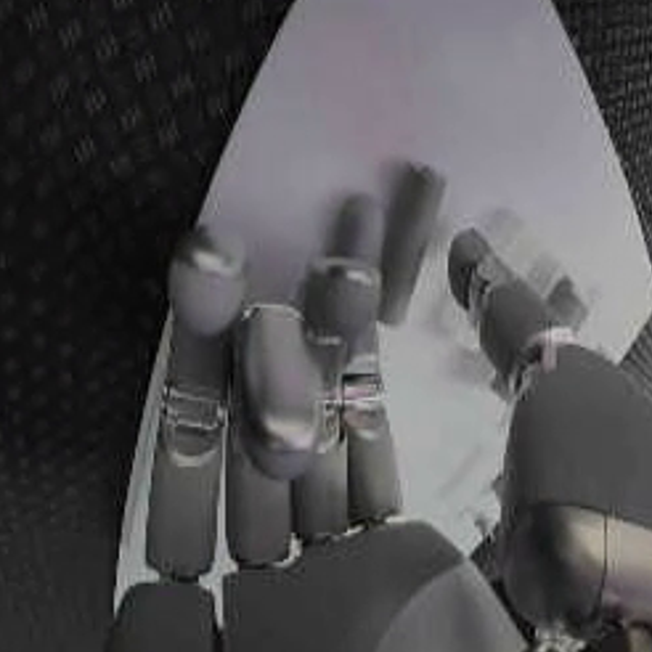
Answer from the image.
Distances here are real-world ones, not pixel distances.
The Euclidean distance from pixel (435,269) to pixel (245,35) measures 10 cm.
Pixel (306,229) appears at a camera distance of 12 cm.
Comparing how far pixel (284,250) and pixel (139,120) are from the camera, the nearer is pixel (139,120).
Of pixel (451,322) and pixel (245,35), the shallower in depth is pixel (245,35).
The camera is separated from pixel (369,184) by 12 cm.
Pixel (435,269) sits 15 cm from the camera.
